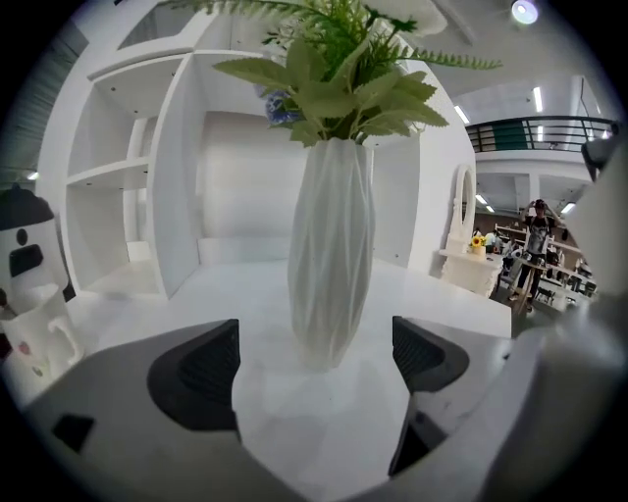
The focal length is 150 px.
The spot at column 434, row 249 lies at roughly 39.4 inches from the camera.
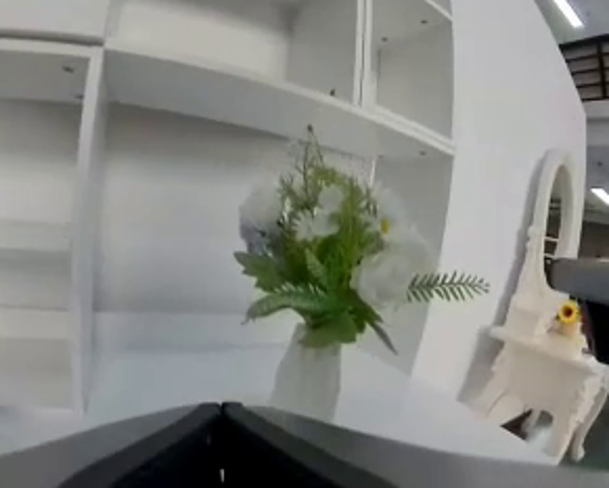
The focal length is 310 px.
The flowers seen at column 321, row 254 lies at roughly 9.6 inches from the camera.
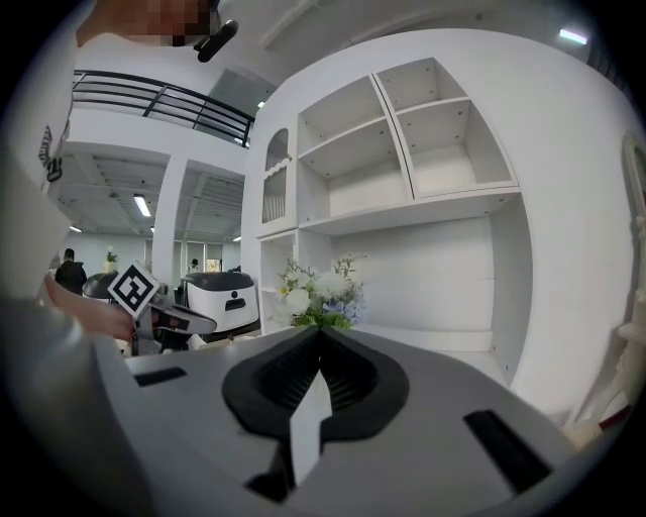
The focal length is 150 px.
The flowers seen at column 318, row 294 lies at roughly 9.5 inches from the camera.
